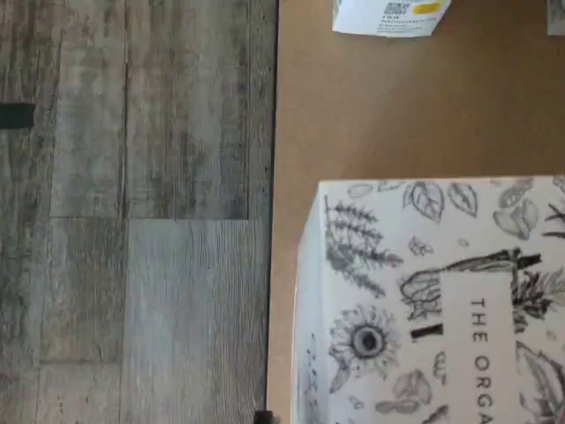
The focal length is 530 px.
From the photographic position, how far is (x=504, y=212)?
11.5cm

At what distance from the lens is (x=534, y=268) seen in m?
0.113

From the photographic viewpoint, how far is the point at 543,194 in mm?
116

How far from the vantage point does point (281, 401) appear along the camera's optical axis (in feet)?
0.949

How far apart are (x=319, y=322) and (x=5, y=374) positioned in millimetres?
311

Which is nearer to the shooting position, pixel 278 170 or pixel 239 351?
pixel 278 170

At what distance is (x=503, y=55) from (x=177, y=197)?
8.95 inches

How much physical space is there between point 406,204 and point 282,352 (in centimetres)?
19.3

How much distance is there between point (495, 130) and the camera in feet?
1.016

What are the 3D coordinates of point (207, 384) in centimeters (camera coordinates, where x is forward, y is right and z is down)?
(35.8, -5.6, 10.9)

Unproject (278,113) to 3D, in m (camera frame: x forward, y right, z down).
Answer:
(0.309, -0.007, -0.063)

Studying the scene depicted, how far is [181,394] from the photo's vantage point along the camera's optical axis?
1.169 feet

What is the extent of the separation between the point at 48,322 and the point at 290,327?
0.576 ft

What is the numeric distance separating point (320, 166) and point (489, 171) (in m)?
0.097

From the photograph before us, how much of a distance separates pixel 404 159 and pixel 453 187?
193 mm

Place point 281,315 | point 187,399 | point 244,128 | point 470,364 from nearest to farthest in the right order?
1. point 470,364
2. point 281,315
3. point 187,399
4. point 244,128

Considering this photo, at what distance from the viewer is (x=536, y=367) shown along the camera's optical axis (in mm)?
109

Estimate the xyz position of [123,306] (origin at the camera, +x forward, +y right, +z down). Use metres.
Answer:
(0.362, -0.113, 0.057)

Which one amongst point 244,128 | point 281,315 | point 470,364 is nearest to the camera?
point 470,364

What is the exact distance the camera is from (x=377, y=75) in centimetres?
31.1

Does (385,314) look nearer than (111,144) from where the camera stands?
Yes

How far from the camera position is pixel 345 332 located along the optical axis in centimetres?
11.3

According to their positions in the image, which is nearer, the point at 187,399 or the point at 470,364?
the point at 470,364
